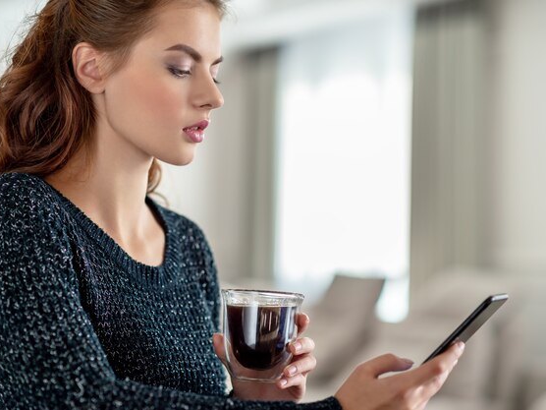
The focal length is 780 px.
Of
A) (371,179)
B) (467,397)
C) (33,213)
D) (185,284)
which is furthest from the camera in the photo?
(371,179)

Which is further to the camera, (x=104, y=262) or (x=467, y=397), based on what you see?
(x=467, y=397)

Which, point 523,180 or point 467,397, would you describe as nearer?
point 467,397

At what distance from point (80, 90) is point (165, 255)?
1.04ft

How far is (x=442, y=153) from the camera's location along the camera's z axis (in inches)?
226

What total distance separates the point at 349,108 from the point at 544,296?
2.27 meters

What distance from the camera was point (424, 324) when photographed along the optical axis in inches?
156

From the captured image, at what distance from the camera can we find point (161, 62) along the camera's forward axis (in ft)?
3.91

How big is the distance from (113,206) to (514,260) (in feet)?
15.0

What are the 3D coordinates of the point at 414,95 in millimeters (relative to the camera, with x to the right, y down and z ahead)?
(1075, -826, 5901)

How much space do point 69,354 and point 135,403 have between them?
0.33 ft

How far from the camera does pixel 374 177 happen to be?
248 inches

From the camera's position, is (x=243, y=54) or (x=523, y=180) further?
(x=243, y=54)

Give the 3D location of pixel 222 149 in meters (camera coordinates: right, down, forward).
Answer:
(-0.49, -0.53, 7.55)

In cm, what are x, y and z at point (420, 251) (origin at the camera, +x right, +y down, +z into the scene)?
(111, 35, 587)

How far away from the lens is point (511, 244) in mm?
5431

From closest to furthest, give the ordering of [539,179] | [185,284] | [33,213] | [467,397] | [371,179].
[33,213], [185,284], [467,397], [539,179], [371,179]

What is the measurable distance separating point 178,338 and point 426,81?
16.1 ft

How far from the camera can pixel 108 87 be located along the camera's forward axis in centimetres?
123

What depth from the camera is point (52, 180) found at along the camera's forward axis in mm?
1237

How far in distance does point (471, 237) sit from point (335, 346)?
6.46ft

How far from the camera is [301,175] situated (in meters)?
6.92

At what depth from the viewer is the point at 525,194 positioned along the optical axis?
17.7 ft
